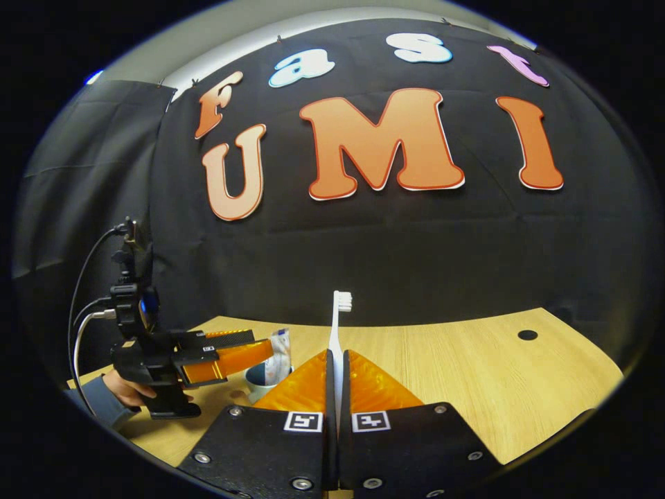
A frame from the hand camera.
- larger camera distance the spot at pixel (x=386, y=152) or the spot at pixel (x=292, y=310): the spot at pixel (x=292, y=310)
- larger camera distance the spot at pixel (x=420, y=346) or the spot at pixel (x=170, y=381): the spot at pixel (x=420, y=346)
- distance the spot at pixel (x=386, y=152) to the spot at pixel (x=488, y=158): 0.235 m
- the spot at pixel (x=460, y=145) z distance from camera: 0.371 m
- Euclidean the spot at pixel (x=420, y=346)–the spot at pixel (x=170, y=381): 0.449 m
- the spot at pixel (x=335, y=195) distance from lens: 0.499 m
